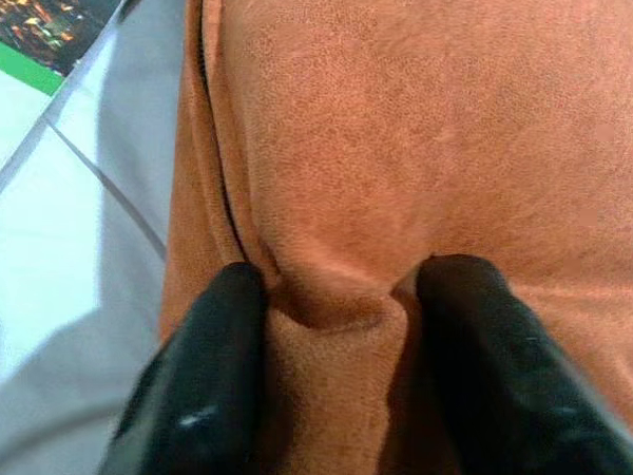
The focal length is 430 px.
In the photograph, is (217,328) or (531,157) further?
(531,157)

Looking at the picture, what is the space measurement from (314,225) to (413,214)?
2.3 cm

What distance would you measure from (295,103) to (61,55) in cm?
8.9

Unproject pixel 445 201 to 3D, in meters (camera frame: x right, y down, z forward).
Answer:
(0.028, -0.008, 0.093)

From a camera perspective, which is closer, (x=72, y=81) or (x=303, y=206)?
(x=303, y=206)

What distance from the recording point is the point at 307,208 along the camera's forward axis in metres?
0.079

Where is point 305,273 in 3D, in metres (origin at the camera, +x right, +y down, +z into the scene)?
(-0.002, 0.007, 0.077)

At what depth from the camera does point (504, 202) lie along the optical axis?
0.315ft

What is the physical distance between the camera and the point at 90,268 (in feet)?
0.397

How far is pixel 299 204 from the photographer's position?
0.079 metres

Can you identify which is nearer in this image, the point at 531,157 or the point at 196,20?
the point at 531,157

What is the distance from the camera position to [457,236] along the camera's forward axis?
9.5cm

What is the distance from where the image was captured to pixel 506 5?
0.095 meters

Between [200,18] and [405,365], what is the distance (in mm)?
108

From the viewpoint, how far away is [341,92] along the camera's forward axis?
3.31 inches

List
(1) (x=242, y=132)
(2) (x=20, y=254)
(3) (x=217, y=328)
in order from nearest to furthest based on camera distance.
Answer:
(3) (x=217, y=328), (1) (x=242, y=132), (2) (x=20, y=254)

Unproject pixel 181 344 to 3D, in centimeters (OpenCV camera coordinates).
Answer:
(-2.0, 1.6, 6.4)

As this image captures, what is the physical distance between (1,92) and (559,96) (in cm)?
14.4

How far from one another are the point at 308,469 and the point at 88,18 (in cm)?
14.0

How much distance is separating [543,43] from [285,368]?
9.0 cm

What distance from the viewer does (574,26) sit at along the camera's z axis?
0.099 m

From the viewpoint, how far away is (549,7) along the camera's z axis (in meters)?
0.097

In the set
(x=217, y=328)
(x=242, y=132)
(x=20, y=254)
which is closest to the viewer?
(x=217, y=328)
